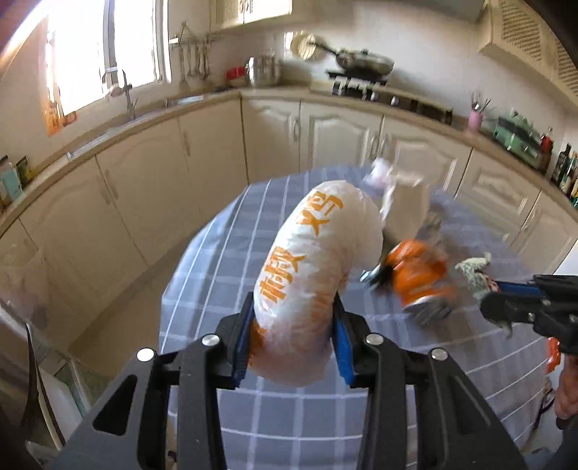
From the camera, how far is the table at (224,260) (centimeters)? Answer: 26.4
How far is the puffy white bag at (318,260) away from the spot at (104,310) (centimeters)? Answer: 126.2
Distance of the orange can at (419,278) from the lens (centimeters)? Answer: 18.0
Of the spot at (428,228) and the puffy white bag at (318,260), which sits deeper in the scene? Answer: spot at (428,228)
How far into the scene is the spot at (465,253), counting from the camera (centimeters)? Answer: 26.8
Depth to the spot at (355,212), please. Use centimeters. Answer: 11.4
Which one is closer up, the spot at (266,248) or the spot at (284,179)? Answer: spot at (266,248)
